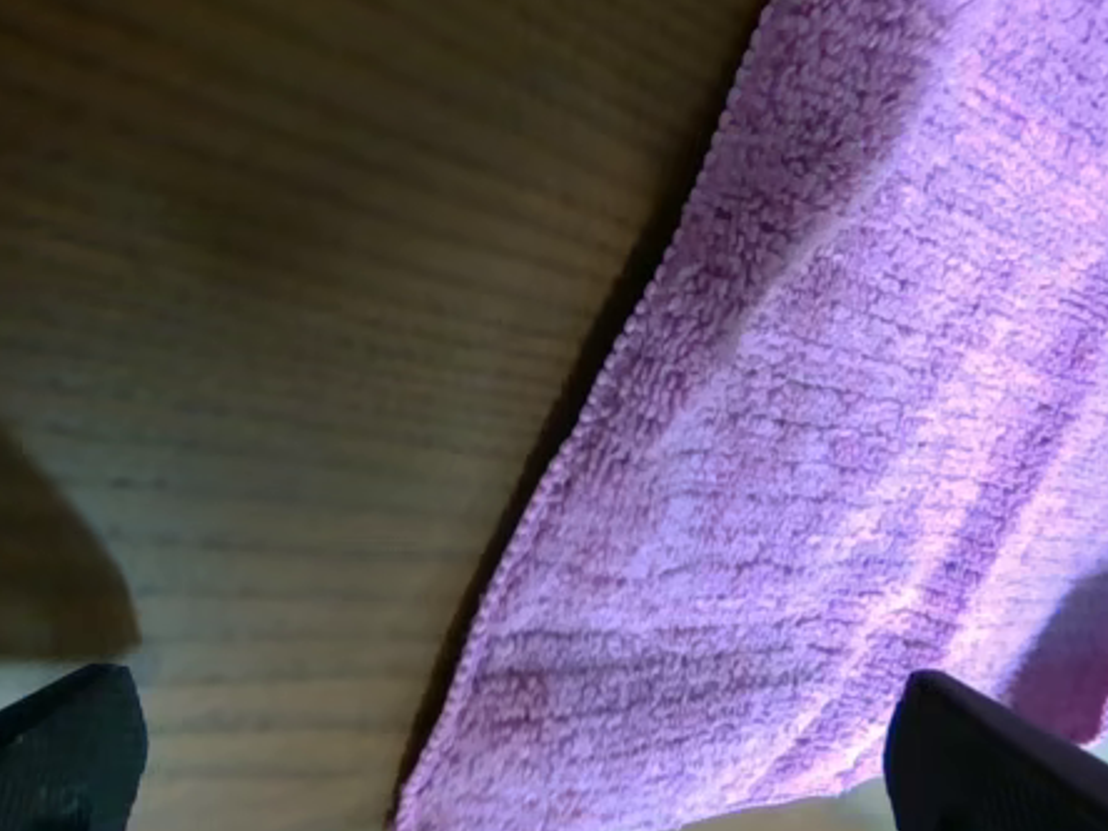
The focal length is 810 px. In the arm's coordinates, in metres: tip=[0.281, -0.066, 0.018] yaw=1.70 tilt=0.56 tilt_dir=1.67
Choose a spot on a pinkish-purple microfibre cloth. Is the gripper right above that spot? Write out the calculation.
Pinkish-purple microfibre cloth: at (954, 353)
Going straight down, the gripper lands at: (389, 572)
Offset right in the picture ~ 0.126 m
Offset up in the picture ~ 0.011 m
Picture right, in the arm's axes = (cos(yaw), sin(yaw)) = (cos(1.70), sin(1.70)) = (-0.129, 0.992)
Picture up, in the arm's axes = (-sin(yaw), cos(yaw)) = (-0.992, -0.129)
Move = offset right * picture right + offset up * picture up = 0.126 * (-0.129, 0.992) + 0.011 * (-0.992, -0.129) = (-0.027, 0.124) m
New position = tip + move = (0.281, -0.066) + (-0.027, 0.124) = (0.254, 0.058) m
Length of the move = sqrt((-0.027)**2 + 0.124**2) = 0.127 m
Lined up (within 0.02 m)? 0.127 >= 0.02, so no
